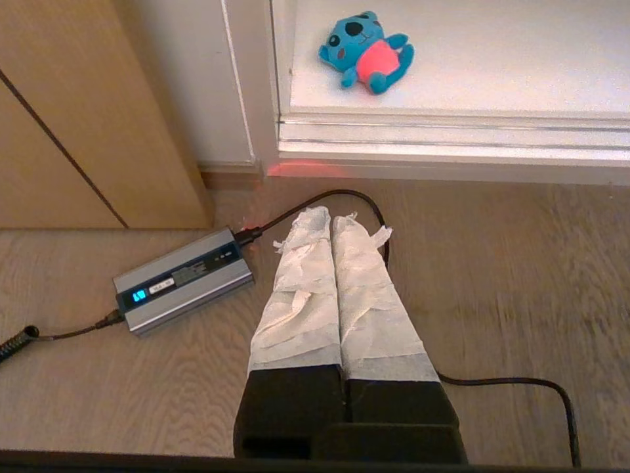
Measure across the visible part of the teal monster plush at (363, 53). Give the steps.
Physical size ≈ 15.6 cm
Endpoints: (332, 31), (399, 78)
Apparent size = √((399 − 332)² + (78 − 31)²) = 82 px
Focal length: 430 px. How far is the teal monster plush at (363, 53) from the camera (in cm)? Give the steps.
Depth = focal length × physical size / apparent size = 430 × 15.6 / 82 = 81.8 cm
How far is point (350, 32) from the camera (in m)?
0.808
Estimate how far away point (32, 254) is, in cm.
79.9
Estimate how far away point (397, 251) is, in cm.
77.3
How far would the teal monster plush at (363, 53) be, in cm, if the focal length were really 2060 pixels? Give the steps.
Depth = focal length × physical size / apparent size = 2060 × 15.6 / 82 = 391.9 cm
